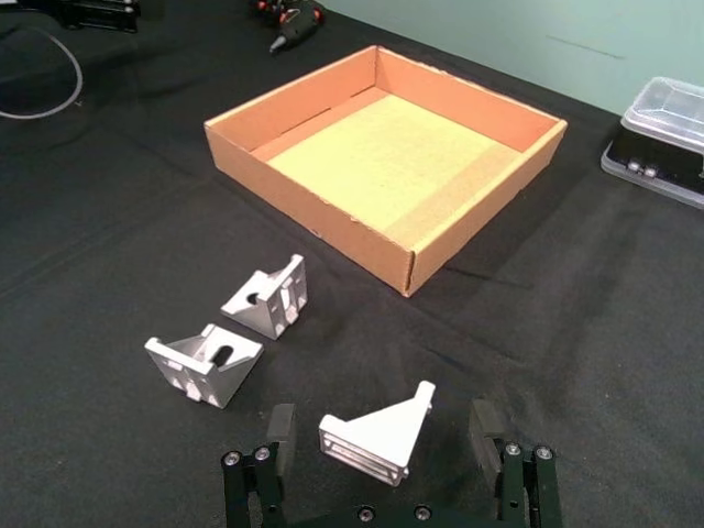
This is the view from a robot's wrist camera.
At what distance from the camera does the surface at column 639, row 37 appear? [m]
0.591 m.

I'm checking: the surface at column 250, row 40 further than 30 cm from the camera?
Yes.

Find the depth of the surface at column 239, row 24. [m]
0.550 m.

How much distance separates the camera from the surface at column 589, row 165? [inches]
14.5 in.

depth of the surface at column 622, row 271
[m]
0.290 m.

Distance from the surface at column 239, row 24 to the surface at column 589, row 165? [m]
0.451 m.

